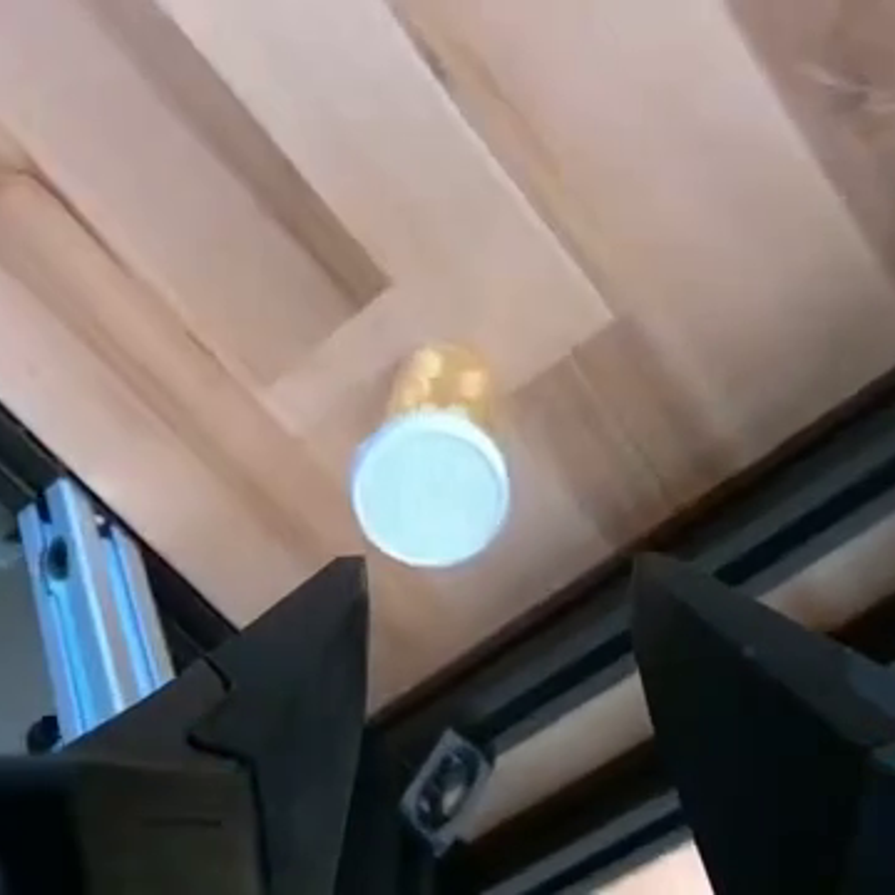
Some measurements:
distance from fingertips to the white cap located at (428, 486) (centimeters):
3
